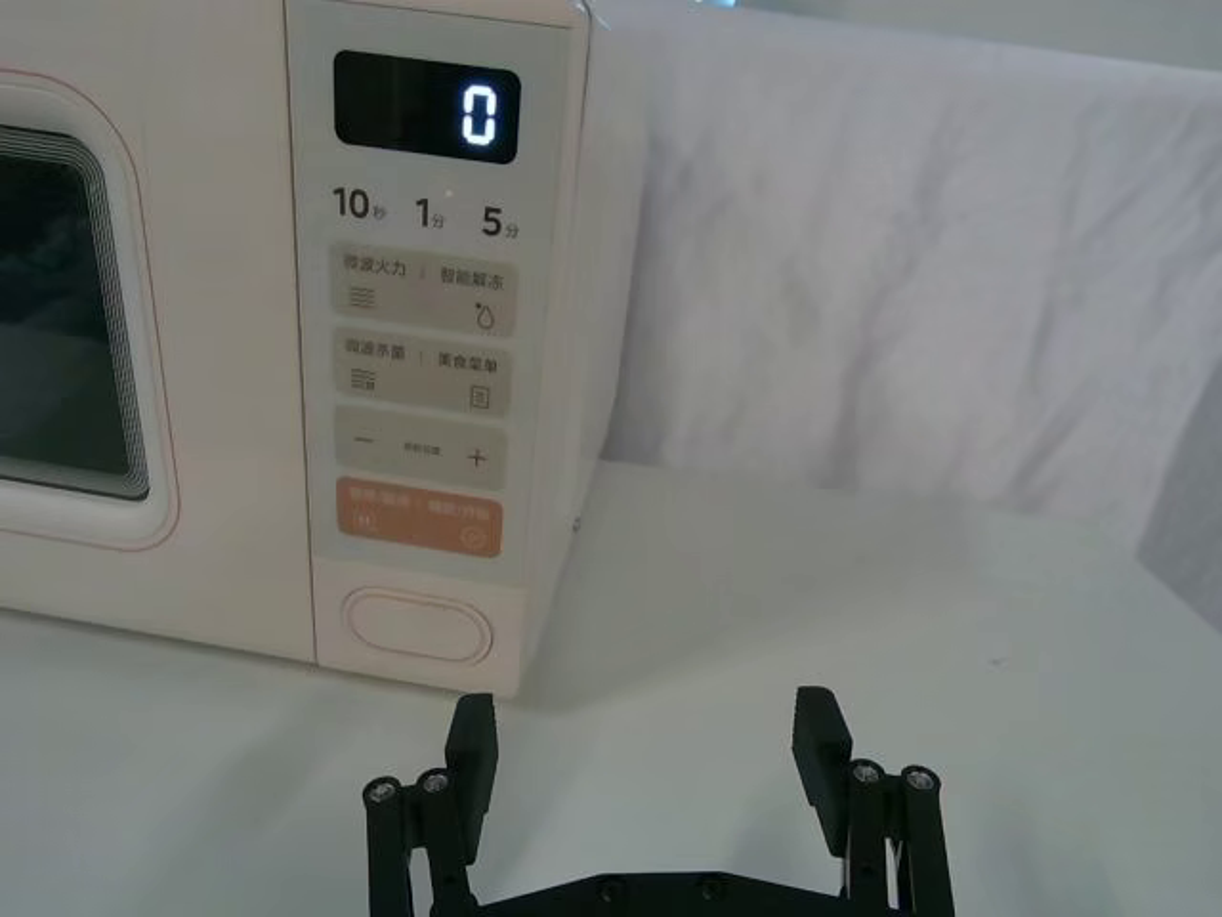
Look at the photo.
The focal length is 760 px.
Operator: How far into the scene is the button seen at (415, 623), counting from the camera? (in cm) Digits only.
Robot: 27.8
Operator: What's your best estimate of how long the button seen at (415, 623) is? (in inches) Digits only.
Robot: 2.2
